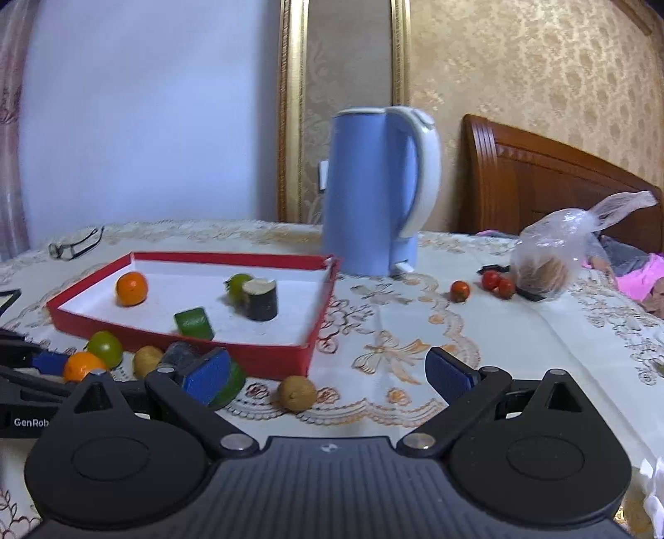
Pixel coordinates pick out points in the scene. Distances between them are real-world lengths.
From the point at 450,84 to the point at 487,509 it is 1182mm.
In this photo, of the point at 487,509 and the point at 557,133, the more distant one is the point at 557,133.
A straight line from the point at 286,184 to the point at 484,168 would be 655mm long.
